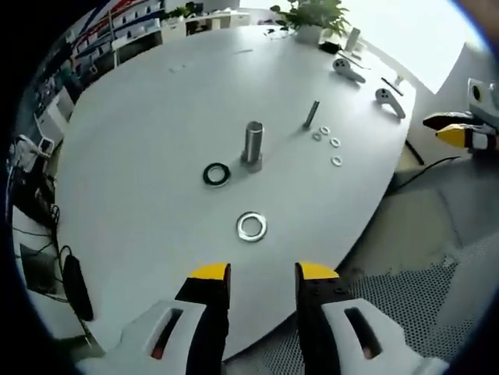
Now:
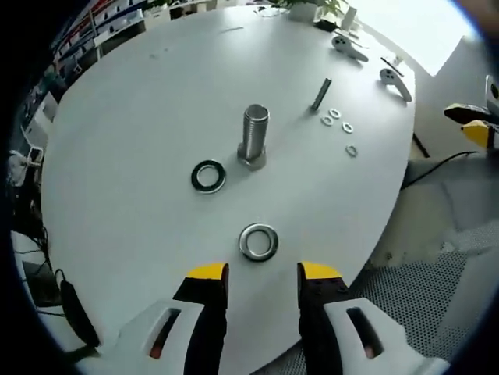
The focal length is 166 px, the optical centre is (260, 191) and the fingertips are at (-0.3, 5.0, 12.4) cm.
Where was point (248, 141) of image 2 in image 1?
[248, 149]
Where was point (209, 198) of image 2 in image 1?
[216, 191]
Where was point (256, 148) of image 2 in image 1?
[253, 155]
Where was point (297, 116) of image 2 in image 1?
[291, 131]
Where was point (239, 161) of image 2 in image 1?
[242, 164]
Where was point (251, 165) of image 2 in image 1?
[251, 168]
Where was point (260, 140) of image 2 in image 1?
[257, 148]
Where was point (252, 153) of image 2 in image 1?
[251, 158]
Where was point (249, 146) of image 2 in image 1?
[249, 153]
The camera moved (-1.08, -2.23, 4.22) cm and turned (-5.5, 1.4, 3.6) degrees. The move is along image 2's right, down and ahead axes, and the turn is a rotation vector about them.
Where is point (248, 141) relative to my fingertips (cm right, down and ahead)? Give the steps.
Match in image 1: (248, 149)
Lens distortion: too large to triangulate
Depth by eye: about 13.2 cm
Right of the camera = (x - centre x) * depth / focal length = (248 - 260) * 13.2 / 166 = -1.0 cm
Down from the camera = (y - centre y) * depth / focal length = (141 - 191) * 13.2 / 166 = -4.0 cm
Offset = (right, down, depth) - fingertips = (-1.0, -4.0, 13.2) - (-0.3, 5.0, 12.4) = (-0.7, -9.0, 0.8) cm
Is that point where the fingertips would close? no
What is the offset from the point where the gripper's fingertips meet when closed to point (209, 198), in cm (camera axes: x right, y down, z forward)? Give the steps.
Match in image 1: (216, 191)
Lens distortion: small
Without the rotation = (216, 191) rotated by (5.5, -1.4, -3.6) degrees = (211, 178)
Parallax in y = 178 - 198 = -20 px
Pixels from centre = 178 - 191 = -13 px
Depth = (focal length * move down - pixels from centre * move ahead) / parallax = (166 * (-2.23) - (-13) * 4.22) / (-20) = (-370.18 - (-54.86)) / (-20) = -315.32 / (-20) = 15.8 cm
Right of the camera: about -5.1 cm
Down from the camera: about 0.7 cm
Offset = (right, down, depth) - fingertips = (-5.1, 0.7, 15.8) - (-0.3, 5.0, 12.4) = (-4.8, -4.3, 3.4) cm
Is that point where the fingertips would close? no
